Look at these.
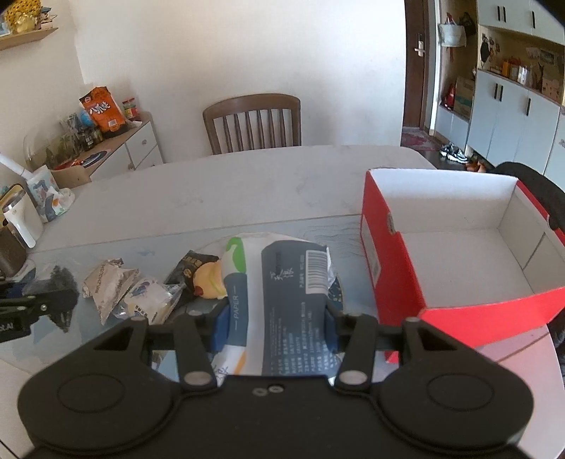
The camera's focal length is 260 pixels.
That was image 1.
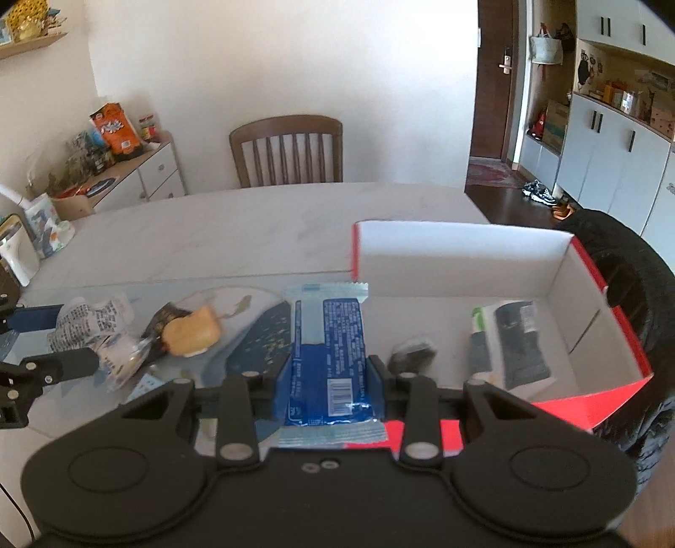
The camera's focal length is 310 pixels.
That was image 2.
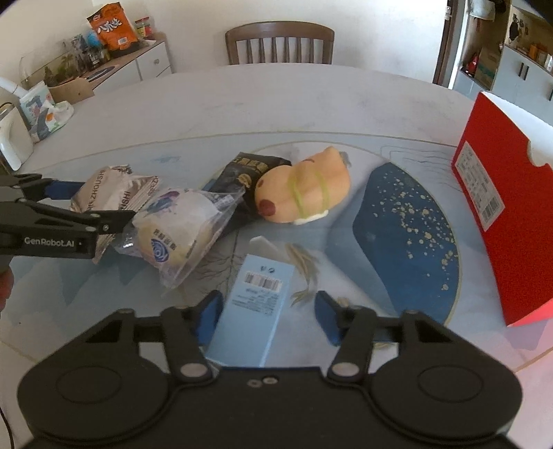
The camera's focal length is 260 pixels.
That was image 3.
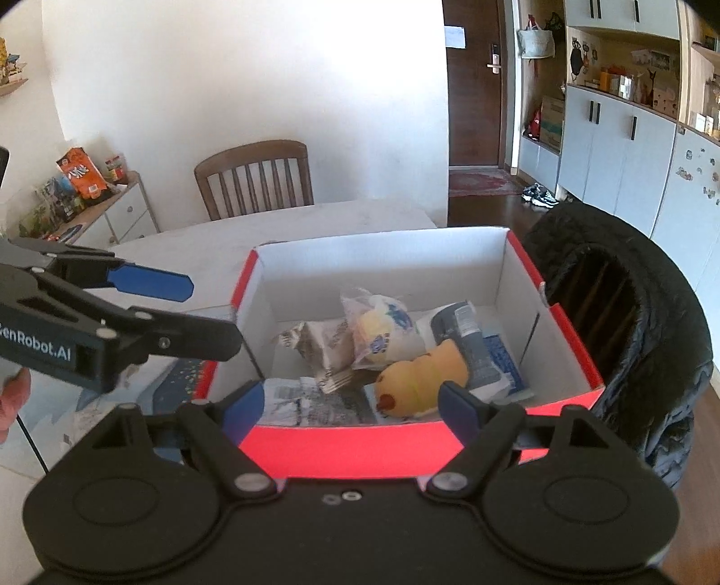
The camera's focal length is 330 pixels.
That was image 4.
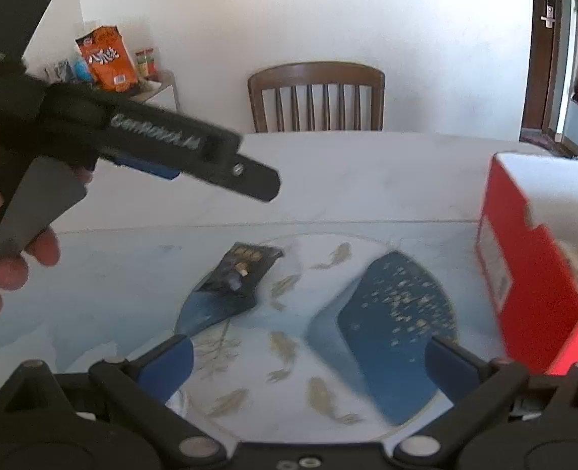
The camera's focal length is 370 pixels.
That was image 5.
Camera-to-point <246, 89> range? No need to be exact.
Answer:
That's 127cm.
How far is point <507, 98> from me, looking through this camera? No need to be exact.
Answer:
Roughly 115cm.
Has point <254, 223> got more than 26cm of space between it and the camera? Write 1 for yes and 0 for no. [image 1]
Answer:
1
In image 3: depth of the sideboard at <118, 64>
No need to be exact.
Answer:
Somewhere near 60cm.
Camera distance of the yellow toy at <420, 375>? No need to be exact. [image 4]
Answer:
Depth: 24cm.
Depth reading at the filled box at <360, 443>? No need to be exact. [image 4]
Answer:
20cm or so.
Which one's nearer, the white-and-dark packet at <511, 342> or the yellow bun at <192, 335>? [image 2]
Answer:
The white-and-dark packet is closer to the camera.
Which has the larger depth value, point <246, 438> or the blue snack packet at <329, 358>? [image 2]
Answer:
The blue snack packet at <329, 358> sits farther back.
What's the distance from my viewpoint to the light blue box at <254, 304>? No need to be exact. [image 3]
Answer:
13cm or so.
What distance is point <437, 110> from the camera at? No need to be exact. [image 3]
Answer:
Somewhere near 35cm.
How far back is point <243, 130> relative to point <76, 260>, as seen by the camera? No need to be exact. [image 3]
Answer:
By about 10cm.
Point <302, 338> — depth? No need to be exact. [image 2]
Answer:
Roughly 14cm from the viewpoint.
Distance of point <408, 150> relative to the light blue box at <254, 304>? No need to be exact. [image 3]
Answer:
Just about 27cm.
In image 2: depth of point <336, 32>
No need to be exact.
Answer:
87cm or so.
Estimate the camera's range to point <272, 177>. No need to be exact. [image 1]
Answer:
I'd estimate 54cm.
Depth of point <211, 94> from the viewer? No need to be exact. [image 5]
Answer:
129cm.
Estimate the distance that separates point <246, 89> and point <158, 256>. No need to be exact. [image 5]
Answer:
Straight line: 101cm.
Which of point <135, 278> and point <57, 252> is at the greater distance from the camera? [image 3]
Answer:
Farther: point <135, 278>
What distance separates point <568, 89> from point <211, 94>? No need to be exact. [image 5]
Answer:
I get 275cm.
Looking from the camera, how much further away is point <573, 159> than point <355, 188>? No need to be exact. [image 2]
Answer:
106cm more distance.
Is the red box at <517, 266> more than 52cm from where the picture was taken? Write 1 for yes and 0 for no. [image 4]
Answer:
0
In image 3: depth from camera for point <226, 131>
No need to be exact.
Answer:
The depth is 30cm.
